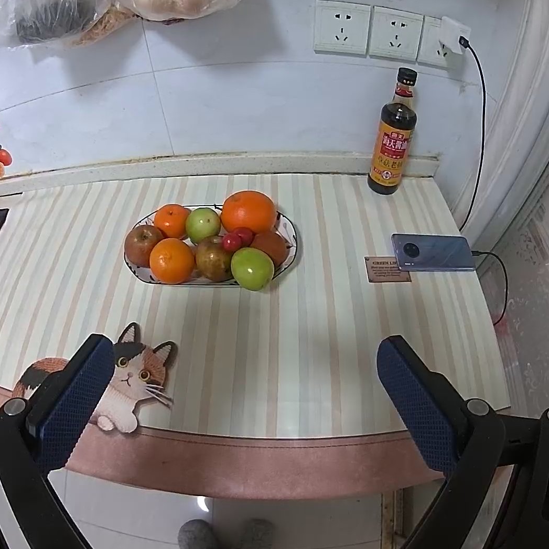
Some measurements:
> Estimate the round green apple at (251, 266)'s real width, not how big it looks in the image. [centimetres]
5.9
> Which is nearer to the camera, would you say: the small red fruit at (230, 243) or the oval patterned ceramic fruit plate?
small red fruit
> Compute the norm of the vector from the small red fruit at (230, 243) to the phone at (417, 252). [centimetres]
31.5
